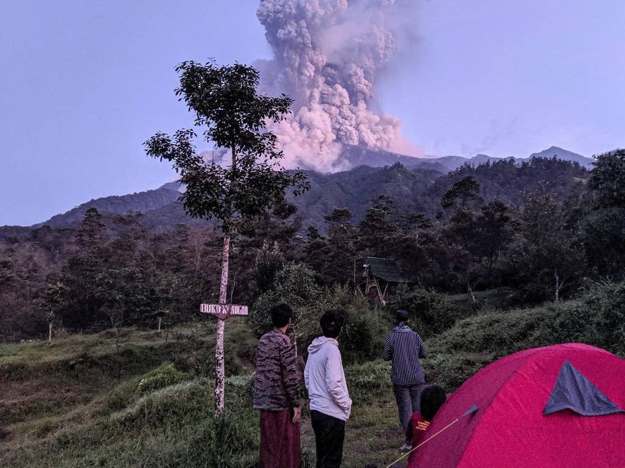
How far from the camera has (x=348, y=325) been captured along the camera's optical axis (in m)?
17.7

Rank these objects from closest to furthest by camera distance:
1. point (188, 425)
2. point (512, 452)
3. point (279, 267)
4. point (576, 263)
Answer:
point (512, 452), point (188, 425), point (576, 263), point (279, 267)

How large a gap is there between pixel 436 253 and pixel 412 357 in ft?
88.7

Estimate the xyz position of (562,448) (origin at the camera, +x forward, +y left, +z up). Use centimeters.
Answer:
(312, -191, -164)

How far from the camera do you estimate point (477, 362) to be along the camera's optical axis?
1102 cm

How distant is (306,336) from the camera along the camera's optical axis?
17.0 meters

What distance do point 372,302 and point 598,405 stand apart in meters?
24.8

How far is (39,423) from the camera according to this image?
1556 centimetres

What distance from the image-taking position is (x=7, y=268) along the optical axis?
38391 millimetres

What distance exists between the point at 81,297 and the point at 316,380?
40.2 m

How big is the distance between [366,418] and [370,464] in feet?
12.3

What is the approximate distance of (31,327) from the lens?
121ft

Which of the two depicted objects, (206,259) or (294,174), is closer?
(294,174)

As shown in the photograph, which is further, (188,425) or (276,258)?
(276,258)

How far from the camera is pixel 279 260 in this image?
2520 cm

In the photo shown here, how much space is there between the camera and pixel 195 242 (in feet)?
172

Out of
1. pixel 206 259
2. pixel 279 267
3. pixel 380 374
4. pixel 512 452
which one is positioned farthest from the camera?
pixel 206 259

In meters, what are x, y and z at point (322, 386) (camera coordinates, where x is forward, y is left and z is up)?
(3.74, -0.09, -1.36)

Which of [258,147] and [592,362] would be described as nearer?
[592,362]

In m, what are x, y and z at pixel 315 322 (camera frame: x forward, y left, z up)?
(15.47, -0.13, -3.26)

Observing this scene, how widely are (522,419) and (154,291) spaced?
30931mm

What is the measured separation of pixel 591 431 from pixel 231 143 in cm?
704

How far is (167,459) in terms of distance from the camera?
5.60 metres
